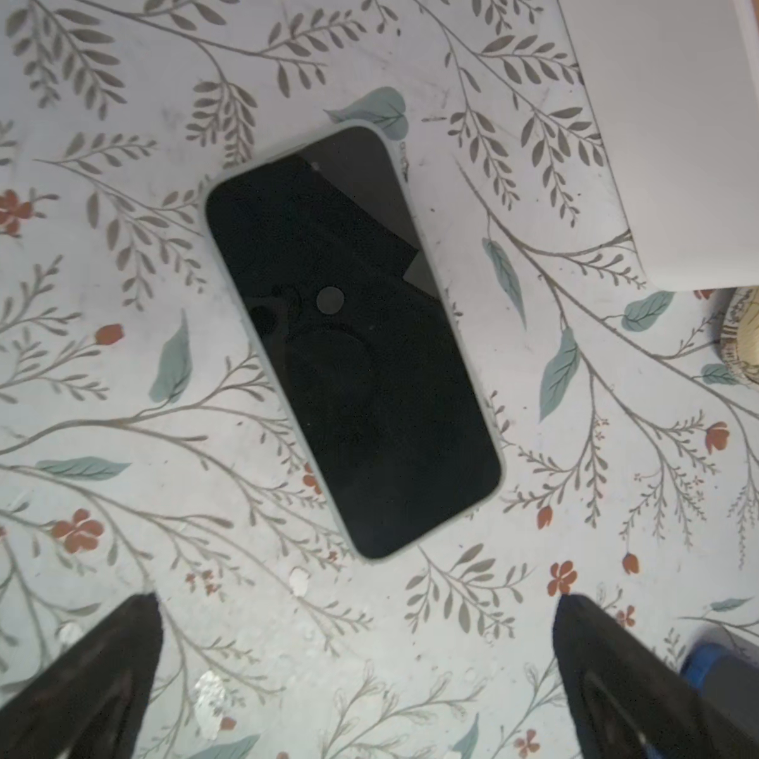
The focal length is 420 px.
Measured along the approach axis, the fingertips are short of the phone located at column 311, row 222 by 3.8 inches.
To line the gripper up with the phone located at column 311, row 222, it needs to move 0.7 inches to the left.
In the end effector frame, the vertical misalignment between the approach axis and the phone located at column 311, row 222 is 2.6 inches up.
